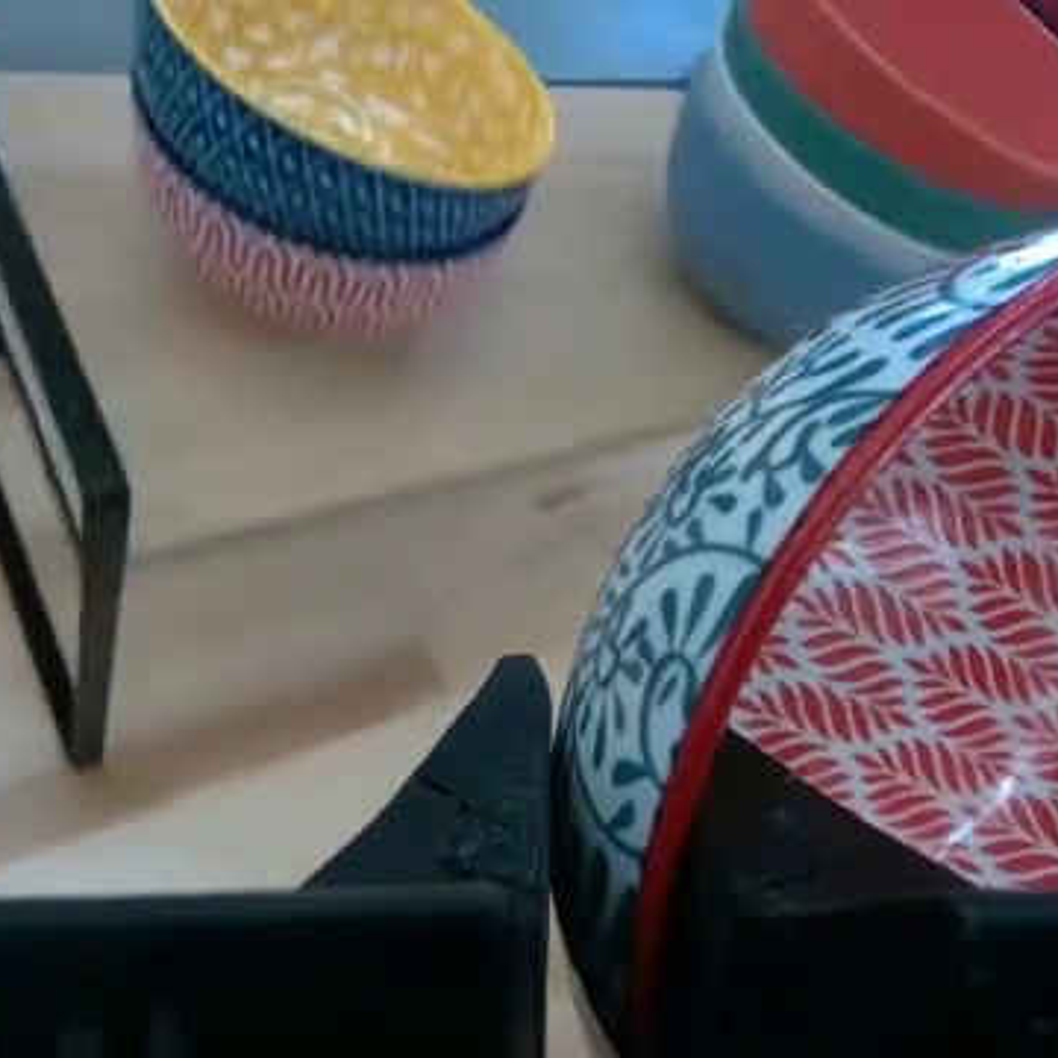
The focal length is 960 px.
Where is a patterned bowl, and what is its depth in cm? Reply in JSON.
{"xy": [351, 113], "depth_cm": 31.3}
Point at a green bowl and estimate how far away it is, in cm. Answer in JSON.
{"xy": [953, 221], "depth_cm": 32.2}
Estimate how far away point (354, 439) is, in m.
0.30
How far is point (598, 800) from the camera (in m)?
0.08
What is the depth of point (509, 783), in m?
0.07
